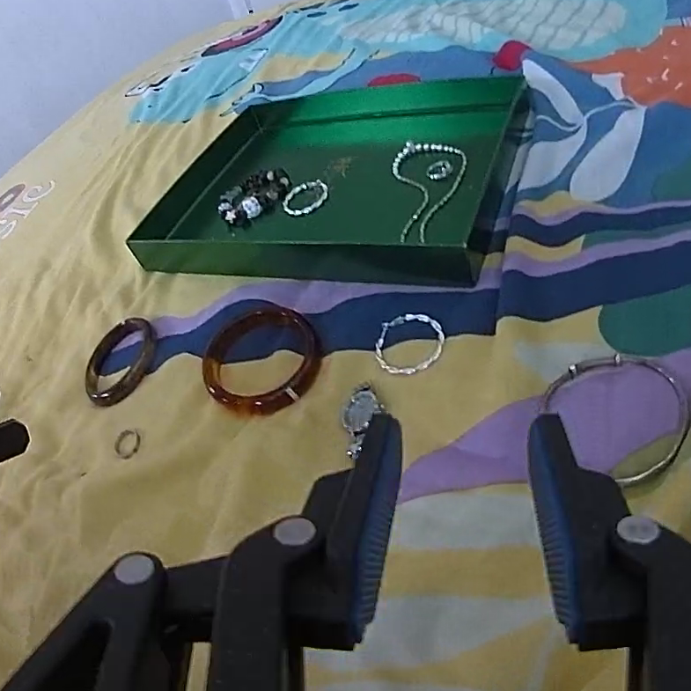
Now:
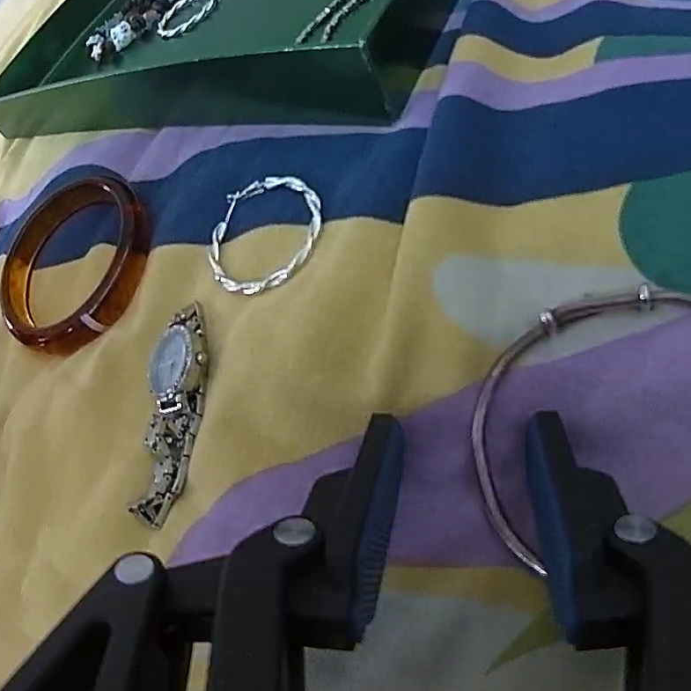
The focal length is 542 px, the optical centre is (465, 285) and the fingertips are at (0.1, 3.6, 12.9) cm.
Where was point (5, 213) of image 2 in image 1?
[171, 326]
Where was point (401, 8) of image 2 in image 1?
[475, 222]
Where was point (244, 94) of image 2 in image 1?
[370, 264]
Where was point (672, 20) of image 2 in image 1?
[623, 220]
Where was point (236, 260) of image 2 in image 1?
[394, 358]
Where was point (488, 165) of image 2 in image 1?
[534, 302]
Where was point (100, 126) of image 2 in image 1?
[253, 273]
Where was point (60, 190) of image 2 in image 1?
[243, 315]
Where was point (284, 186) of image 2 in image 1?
[417, 319]
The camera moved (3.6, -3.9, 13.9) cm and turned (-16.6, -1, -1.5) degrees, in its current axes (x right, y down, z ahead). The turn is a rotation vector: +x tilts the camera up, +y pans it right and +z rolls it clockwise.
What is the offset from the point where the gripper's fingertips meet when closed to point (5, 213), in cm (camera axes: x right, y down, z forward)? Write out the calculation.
Match in image 1: (171, 326)
Lens distortion: too large to triangulate
Depth ≈ 20.6 cm
Right of the camera ≈ -24.3 cm
Down from the camera ≈ -3.8 cm
Offset = (right, down, depth) - fingertips = (-24.3, -3.8, 20.6) - (0.1, 3.6, 12.9) = (-24.4, -7.4, 7.7) cm
Would closing now pinch that exact spot? no
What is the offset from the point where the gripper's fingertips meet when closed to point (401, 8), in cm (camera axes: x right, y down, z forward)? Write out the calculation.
Match in image 1: (475, 222)
Lens distortion: too large to triangulate
Depth ≈ 15.4 cm
Right of the camera ≈ -2.0 cm
Down from the camera ≈ -8.7 cm
Offset = (right, down, depth) - fingertips = (-2.0, -8.7, 15.4) - (0.1, 3.6, 12.9) = (-2.1, -12.3, 2.5) cm
Would closing now pinch that exact spot? no
